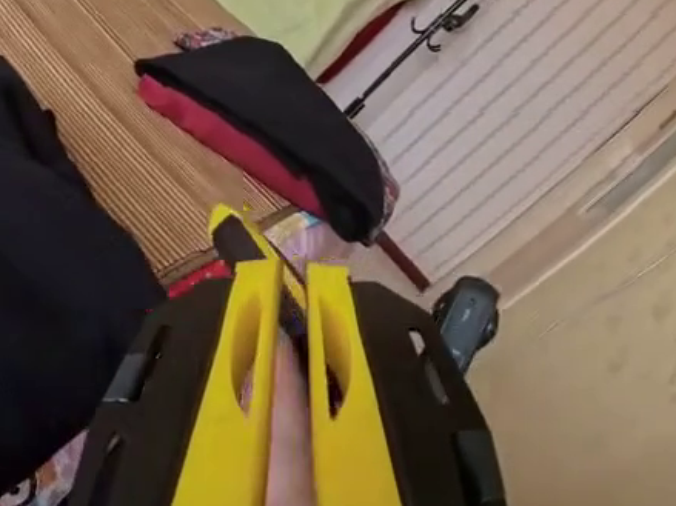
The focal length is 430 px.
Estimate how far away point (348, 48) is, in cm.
222.3
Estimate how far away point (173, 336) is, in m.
0.09
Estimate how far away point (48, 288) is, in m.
0.26
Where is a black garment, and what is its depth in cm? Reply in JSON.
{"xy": [254, 88], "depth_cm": 62.3}
